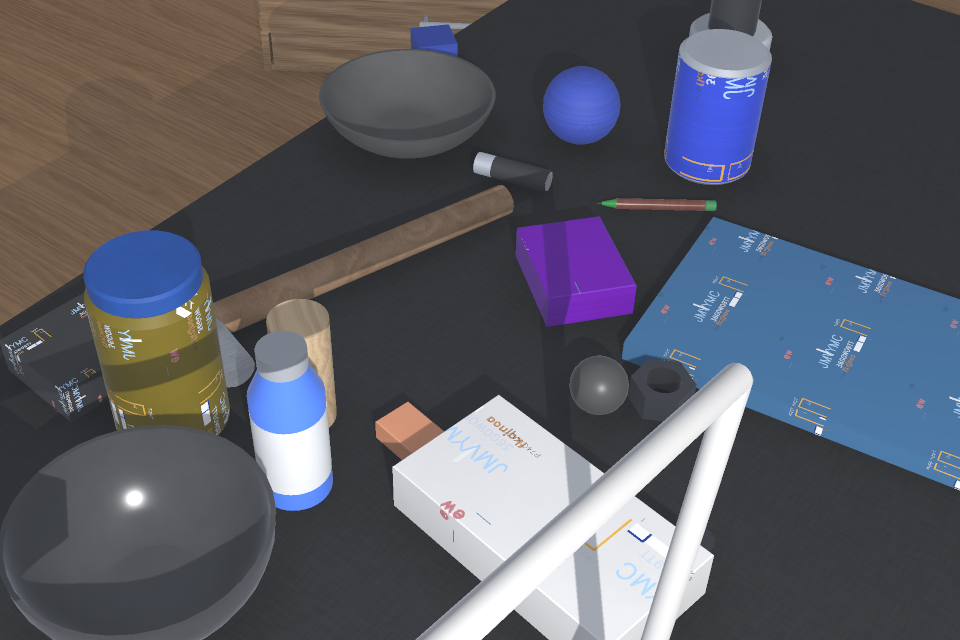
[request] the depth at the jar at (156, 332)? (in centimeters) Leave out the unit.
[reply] 72.9
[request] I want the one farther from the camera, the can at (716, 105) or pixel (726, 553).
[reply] can at (716, 105)
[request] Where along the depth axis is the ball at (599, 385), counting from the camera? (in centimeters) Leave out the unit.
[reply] 81.6
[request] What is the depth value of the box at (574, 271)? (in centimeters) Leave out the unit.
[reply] 91.2
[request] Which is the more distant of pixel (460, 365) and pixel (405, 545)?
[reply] pixel (460, 365)
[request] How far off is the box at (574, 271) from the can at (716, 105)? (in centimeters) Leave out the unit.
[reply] 19.7
